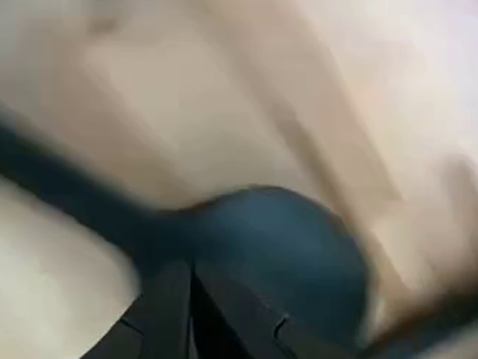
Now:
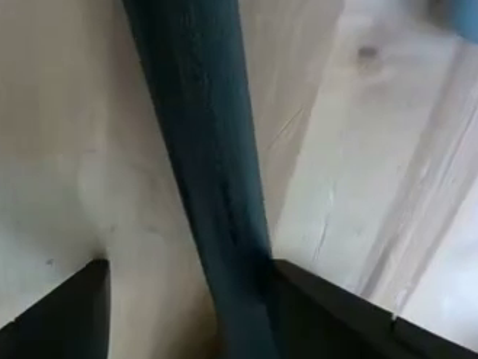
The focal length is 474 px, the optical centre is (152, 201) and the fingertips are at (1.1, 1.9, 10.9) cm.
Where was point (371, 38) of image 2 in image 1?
[88, 13]
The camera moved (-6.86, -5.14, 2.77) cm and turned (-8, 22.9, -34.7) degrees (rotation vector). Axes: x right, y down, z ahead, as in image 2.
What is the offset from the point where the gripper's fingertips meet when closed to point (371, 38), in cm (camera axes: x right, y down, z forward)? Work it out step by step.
Match in image 1: (88, 13)
Lens distortion: small
Without the rotation = (88, 13) rotated by (8, -22.9, 34.7) degrees = (44, -152)
Disparity in x = 44 - 371 = -327 px
Pixels from centre = 44 - 152 = -108 px
Depth = (focal length × move right - pixels from centre × move ahead) / disparity = (474 × (-6.86) - (-108) × 2.77) / (-327) = (-3251.64 - (-299.16)) / (-327) = -2952.48 / (-327) = 9.0 cm
Right of the camera = (x - centre x) × depth / focal length = (371 - 152) × 9.0 / 474 = 4.2 cm
Down from the camera = (y - centre y) × depth / focal length = (38 - 201) × 9.0 / 474 = -3.1 cm
From the fingertips = (right, down, depth) - fingertips = (4.2, -3.1, 9.0) - (1.1, 1.9, 10.9) = (3.1, -5.0, -1.9) cm
Between the fingers? no
